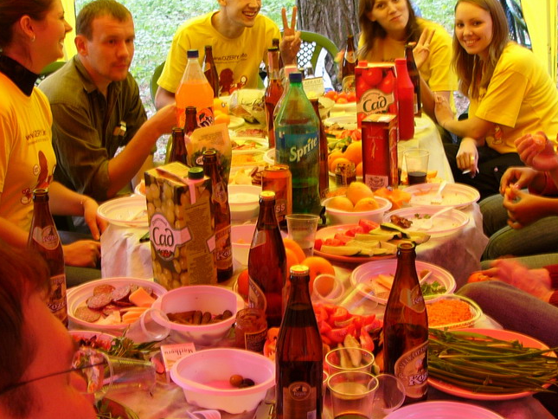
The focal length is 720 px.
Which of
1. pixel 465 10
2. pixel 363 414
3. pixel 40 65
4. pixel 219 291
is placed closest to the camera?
pixel 363 414

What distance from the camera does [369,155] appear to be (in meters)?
2.72

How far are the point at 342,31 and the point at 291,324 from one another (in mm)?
6106

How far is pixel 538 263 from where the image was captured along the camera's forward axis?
3.00 meters

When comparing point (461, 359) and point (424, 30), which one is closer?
point (461, 359)

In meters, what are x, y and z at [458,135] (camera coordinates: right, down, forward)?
(1.11, -0.46, 4.33)

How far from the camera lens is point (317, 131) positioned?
96.3 inches

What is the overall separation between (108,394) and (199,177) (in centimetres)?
57

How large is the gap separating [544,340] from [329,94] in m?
2.89

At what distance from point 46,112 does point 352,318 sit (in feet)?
6.49

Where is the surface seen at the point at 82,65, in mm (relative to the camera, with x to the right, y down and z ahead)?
(-948, -699, 3515)

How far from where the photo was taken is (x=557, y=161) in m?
2.74

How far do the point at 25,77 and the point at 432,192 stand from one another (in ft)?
5.61

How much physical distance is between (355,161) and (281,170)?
78cm

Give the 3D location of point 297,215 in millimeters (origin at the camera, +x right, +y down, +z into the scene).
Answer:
(56, 17, 2176)

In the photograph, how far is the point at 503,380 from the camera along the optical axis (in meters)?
1.47

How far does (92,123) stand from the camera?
3.56 metres

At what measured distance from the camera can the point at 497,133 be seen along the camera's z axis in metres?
4.23

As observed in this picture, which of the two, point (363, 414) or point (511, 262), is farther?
point (511, 262)

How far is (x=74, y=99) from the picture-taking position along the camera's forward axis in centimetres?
342

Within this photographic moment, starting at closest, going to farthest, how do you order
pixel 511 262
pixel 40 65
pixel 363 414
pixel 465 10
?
pixel 363 414 → pixel 511 262 → pixel 40 65 → pixel 465 10

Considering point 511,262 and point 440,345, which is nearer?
point 440,345

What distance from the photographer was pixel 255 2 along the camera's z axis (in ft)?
15.6
